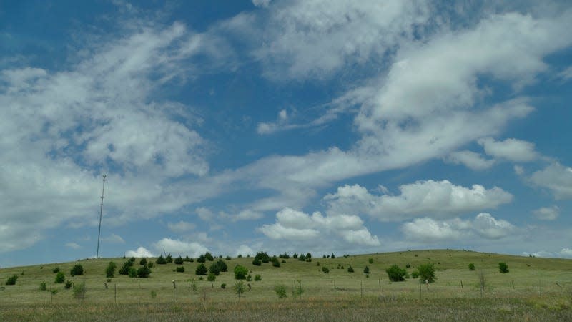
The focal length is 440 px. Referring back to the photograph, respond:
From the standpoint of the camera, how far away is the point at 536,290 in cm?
5062

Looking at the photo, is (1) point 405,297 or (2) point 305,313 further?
(1) point 405,297

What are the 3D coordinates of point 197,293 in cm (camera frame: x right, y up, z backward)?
(-1036, -1557, -5191)

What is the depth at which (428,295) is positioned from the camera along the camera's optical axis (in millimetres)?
47000

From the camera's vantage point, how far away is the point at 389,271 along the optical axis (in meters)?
78.3

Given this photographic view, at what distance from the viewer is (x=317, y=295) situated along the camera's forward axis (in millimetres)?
48062

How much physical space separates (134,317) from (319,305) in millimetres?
14256

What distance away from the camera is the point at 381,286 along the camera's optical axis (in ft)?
207

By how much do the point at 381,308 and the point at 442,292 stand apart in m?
22.2

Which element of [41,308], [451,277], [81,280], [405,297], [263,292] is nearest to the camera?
[41,308]

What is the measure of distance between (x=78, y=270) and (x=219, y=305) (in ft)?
173

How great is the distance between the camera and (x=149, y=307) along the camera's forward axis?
35500 mm

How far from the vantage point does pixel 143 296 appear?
158ft

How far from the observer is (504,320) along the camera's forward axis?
84.7 feet

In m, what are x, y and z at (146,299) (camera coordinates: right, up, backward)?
(-14.00, -13.93, -44.53)

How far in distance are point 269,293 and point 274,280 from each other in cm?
1796

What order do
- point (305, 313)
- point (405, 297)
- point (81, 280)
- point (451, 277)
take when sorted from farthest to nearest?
point (451, 277) → point (81, 280) → point (405, 297) → point (305, 313)

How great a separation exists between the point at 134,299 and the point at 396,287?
116ft

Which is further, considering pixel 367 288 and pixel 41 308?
pixel 367 288

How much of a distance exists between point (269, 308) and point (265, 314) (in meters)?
3.98

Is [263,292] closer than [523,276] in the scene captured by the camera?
Yes

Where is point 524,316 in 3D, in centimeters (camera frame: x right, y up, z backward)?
(1457, -950, -2702)

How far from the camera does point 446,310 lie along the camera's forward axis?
3145 centimetres
